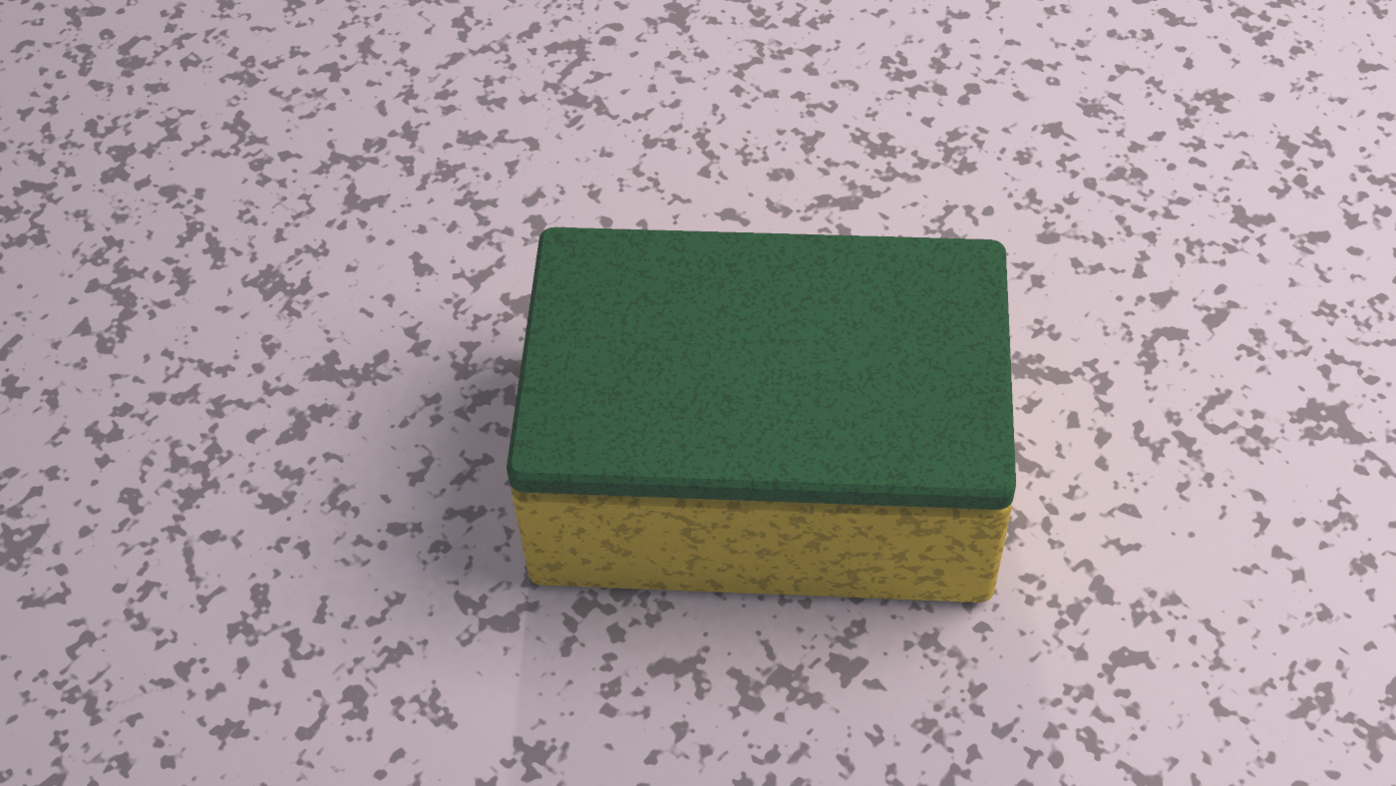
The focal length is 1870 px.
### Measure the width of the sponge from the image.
3.5 inches

